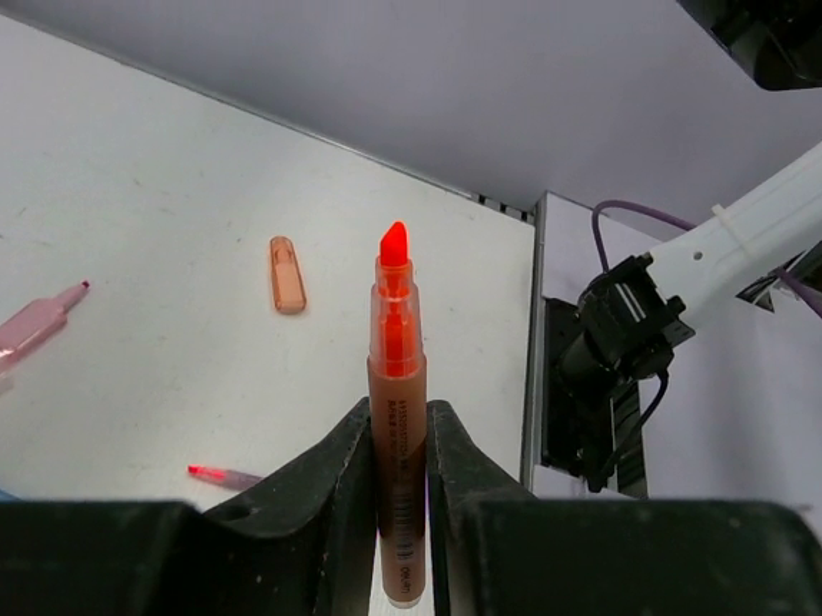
(1) Are my fingertips within 4 centimeters of the orange highlighter located at 394,366?
Solution: No.
